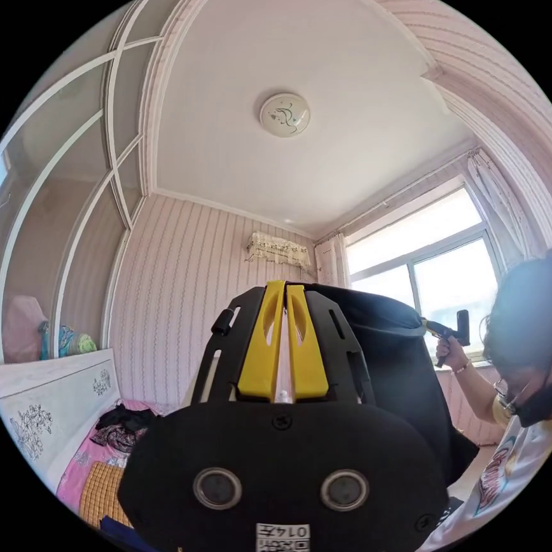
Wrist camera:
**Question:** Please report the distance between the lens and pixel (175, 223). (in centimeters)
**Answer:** The camera is 171.9 cm from pixel (175, 223).

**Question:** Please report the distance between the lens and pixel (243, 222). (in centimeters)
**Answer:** The camera is 211.2 cm from pixel (243, 222).

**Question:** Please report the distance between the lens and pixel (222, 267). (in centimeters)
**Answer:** The camera is 185.9 cm from pixel (222, 267).

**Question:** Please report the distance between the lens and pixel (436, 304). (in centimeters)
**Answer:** The camera is 129.8 cm from pixel (436, 304).

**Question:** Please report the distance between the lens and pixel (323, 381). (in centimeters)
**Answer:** The camera is 6.1 cm from pixel (323, 381).

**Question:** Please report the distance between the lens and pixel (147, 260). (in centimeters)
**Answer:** The camera is 151.0 cm from pixel (147, 260).

